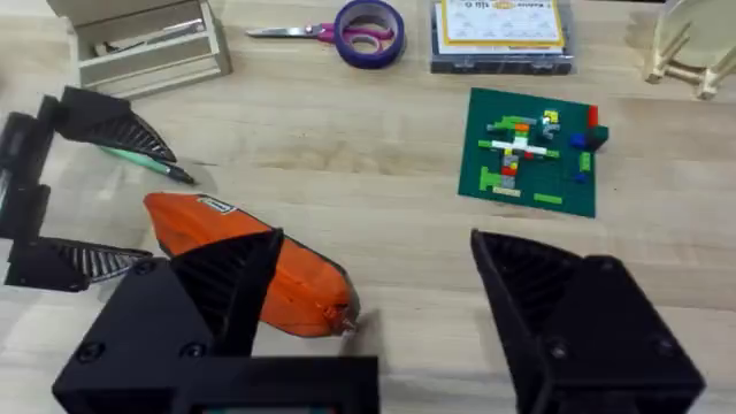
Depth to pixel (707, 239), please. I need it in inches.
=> It's 19.0 inches away.
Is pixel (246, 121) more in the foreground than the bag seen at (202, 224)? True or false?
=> False
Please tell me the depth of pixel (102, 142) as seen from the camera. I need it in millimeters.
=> About 377 millimeters from the camera.
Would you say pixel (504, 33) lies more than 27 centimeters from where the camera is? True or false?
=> True
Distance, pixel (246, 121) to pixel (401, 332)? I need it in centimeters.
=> approx 33.1 centimeters
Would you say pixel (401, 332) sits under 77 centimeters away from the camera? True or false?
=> True
